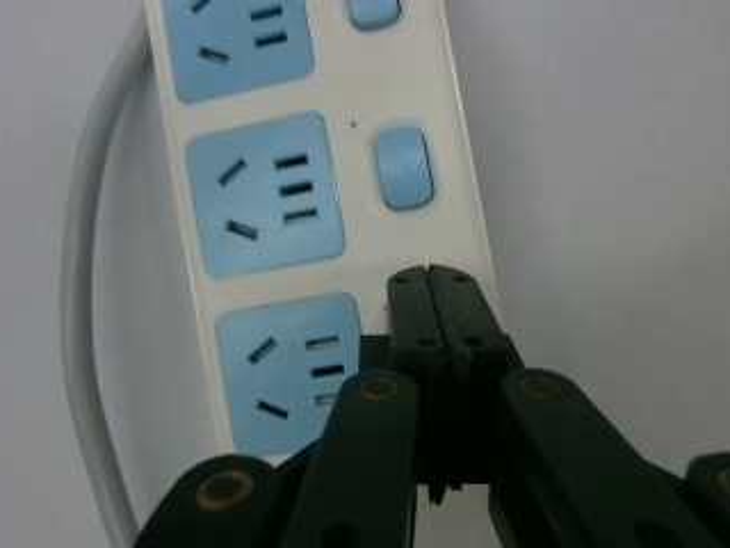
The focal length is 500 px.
In the actual world, the blue switch at (402,167) is how far from the power strip at (457,126)? (Unit: mm)
Answer:
15 millimeters.
Test: the blue switch width greater than 30 millimeters? Return a boolean.
Answer:
False
how long is the thing, the blue switch
(Unit: mm)
Answer:
18 millimeters.
